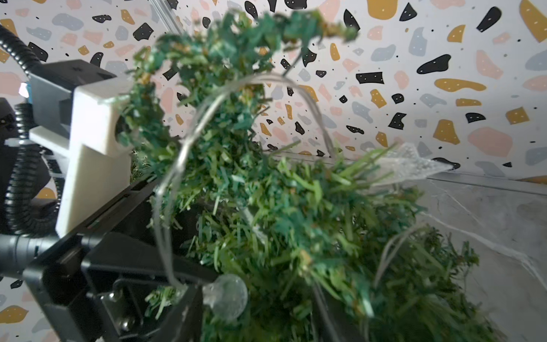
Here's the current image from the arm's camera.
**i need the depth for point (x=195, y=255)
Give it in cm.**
14.6 centimeters from the camera.

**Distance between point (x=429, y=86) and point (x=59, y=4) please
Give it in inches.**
Approximately 32.9 inches.

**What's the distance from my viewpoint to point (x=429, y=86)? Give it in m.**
Roughly 0.446 meters from the viewpoint.

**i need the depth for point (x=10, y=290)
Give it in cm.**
56.3 centimeters from the camera.

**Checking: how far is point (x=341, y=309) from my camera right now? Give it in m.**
That's 0.084 meters.

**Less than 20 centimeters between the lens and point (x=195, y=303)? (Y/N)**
Y

